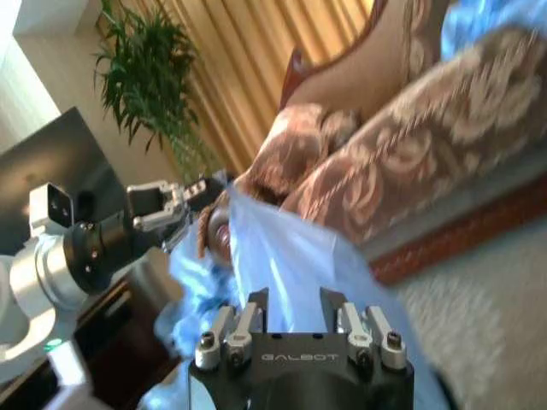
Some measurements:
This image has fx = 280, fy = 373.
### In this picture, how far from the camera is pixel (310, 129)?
Around 1264 millimetres.

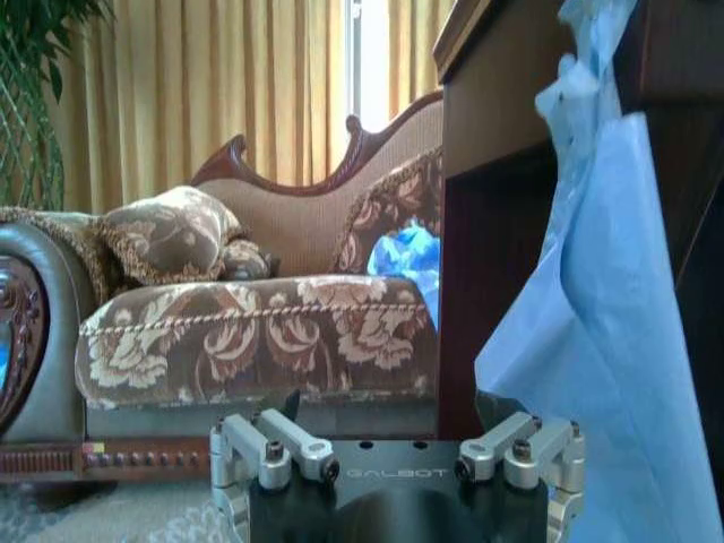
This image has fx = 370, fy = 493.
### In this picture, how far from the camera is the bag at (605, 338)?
Around 195 millimetres.

